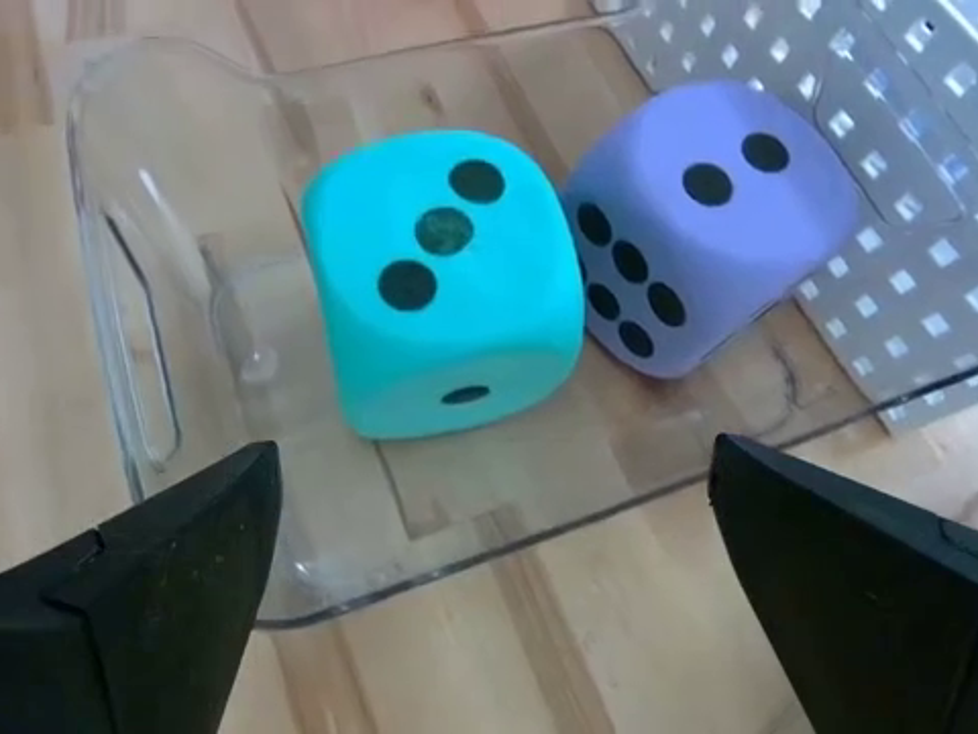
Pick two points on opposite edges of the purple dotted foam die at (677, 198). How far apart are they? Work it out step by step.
Real span ≈ 7.9 cm
Opposite edges: (619, 125), (767, 309)
Span in the image = sqrt((767 - 619)^2 + (309 - 125)^2) = 236 px
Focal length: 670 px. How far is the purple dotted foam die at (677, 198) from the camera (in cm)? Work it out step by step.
Distance = focal length * real span / span in the image = 670 * 7.9 / 236 = 22.4 cm
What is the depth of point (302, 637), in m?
0.231
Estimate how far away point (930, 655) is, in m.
0.066
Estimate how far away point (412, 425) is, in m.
0.236
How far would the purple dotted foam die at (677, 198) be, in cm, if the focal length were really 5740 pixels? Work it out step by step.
Distance = focal length * real span / span in the image = 5740 * 7.9 / 236 = 192.1 cm
